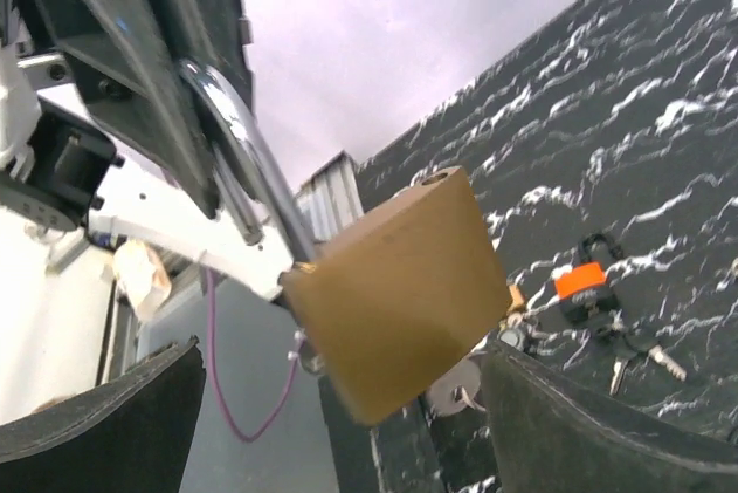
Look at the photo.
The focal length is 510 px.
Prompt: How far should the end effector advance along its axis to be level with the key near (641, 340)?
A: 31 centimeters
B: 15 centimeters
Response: B

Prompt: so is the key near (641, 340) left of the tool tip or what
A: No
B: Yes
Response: A

